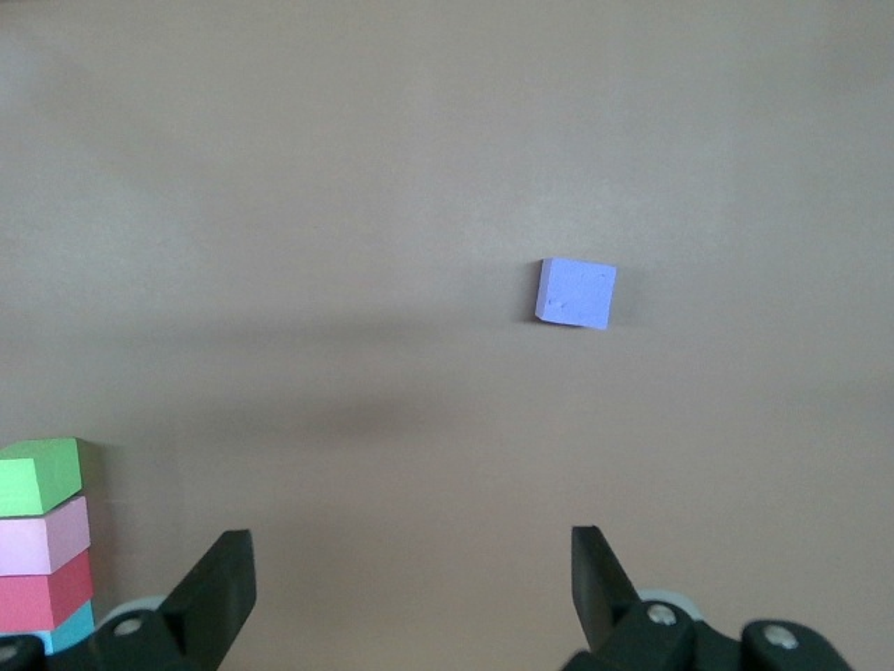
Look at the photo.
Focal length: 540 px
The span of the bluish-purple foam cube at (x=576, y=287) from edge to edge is 0.065 m.
